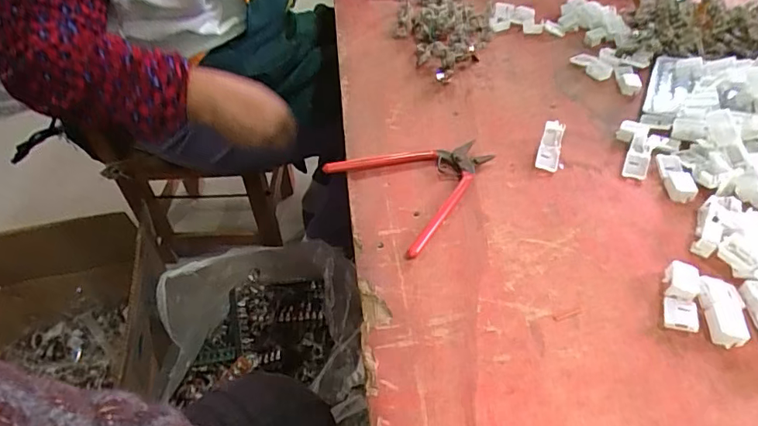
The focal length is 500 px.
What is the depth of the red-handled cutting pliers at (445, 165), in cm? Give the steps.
Edges: (322, 170), (494, 156)
Real span parallel to the image plane ≈ 15.3 cm
Apparent span = √((494 - 322)² + (170 - 156)²) = 173 px
Distance from the camera = focal length × real span / apparent span = 500 × 15.3 / 173 = 44.2 cm
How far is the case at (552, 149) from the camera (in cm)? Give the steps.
Edges: (554, 120), (546, 171)
Real span parallel to the image plane ≈ 4.9 cm
Apparent span = √((554 - 546)² + (171 - 120)²) = 52 px
Distance from the camera = focal length × real span / apparent span = 500 × 4.9 / 52 = 47.1 cm
